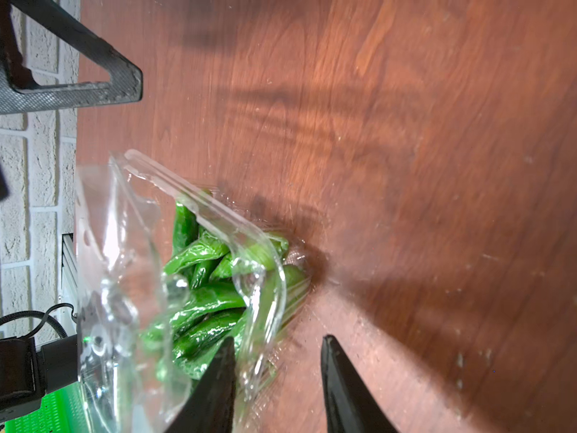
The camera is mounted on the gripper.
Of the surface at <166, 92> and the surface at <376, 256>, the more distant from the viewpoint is the surface at <166, 92>.
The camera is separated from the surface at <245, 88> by 14.7 centimetres.
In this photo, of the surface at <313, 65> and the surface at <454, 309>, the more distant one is the surface at <313, 65>.
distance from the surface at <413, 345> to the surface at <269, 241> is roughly 7.4 centimetres
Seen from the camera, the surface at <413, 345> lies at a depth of 9.6 centimetres.
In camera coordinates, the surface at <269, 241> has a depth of 12.5 centimetres.
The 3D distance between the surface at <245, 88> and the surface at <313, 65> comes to 4.9 centimetres.
